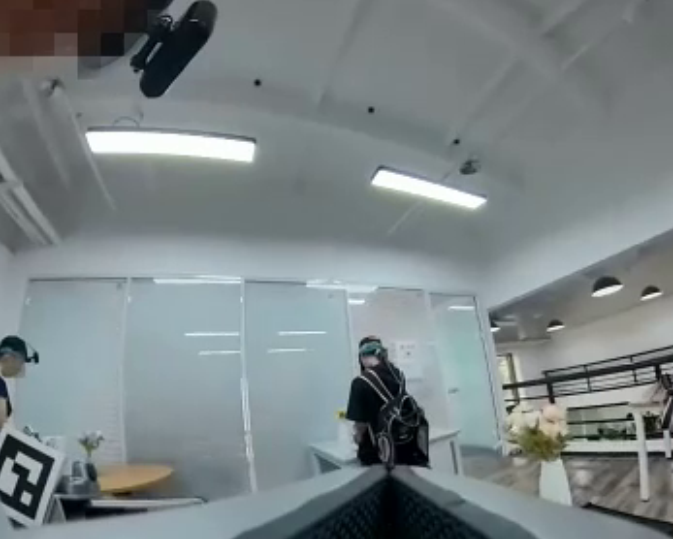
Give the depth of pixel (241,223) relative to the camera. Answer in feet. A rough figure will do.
The camera sees pixel (241,223) at a depth of 11 ft.
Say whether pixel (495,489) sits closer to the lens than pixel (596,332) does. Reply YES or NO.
YES
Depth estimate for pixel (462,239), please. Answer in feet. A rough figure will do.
Relative to the camera, pixel (462,239) sits at a depth of 14 ft.
